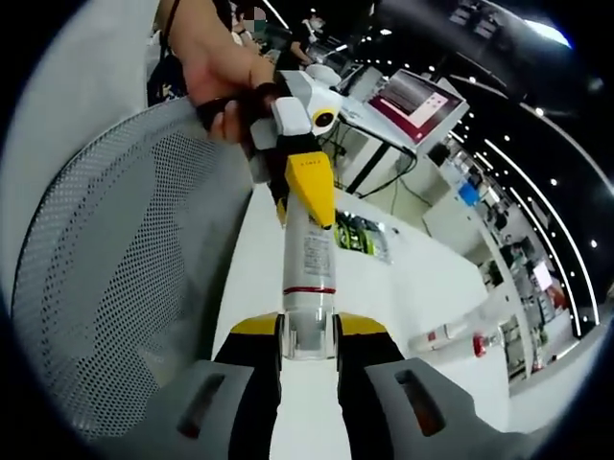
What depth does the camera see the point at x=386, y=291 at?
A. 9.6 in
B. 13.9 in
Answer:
B
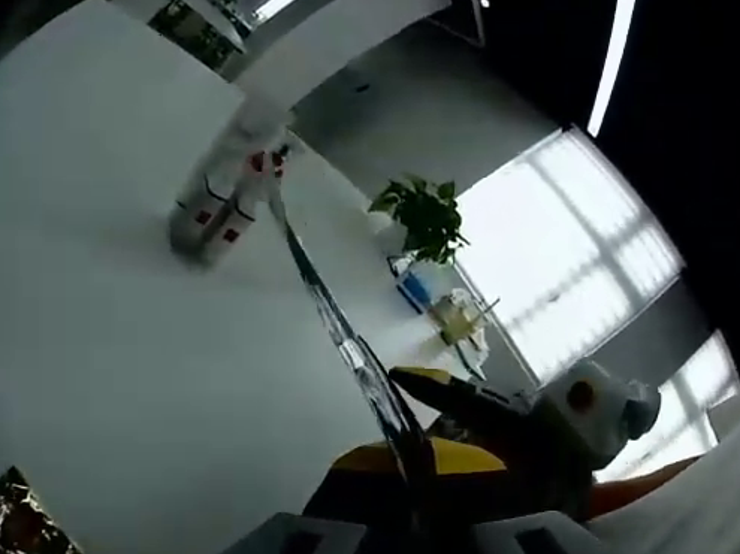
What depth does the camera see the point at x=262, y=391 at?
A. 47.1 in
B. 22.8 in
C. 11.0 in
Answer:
C
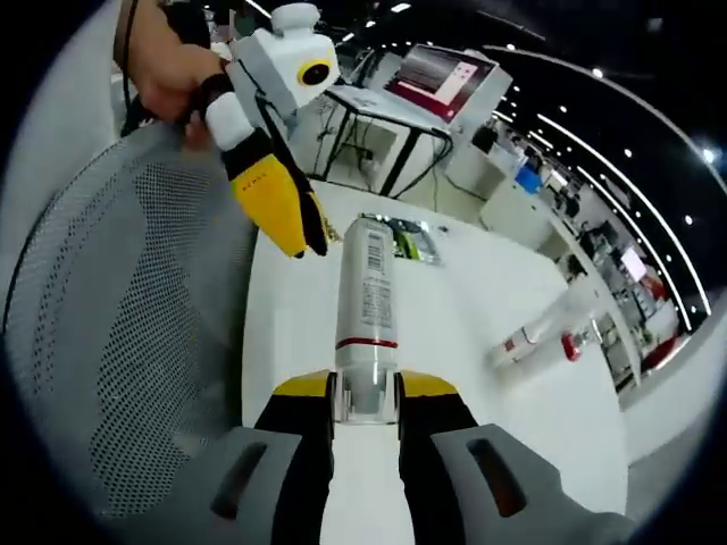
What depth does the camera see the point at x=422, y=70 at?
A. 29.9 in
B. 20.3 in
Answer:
B
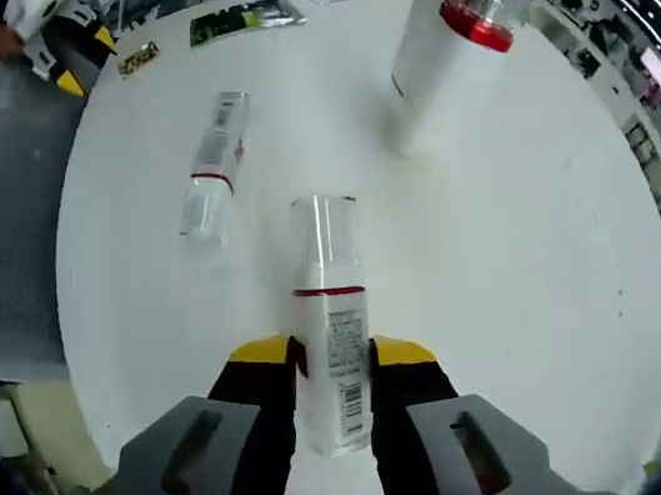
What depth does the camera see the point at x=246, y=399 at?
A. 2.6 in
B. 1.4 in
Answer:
A
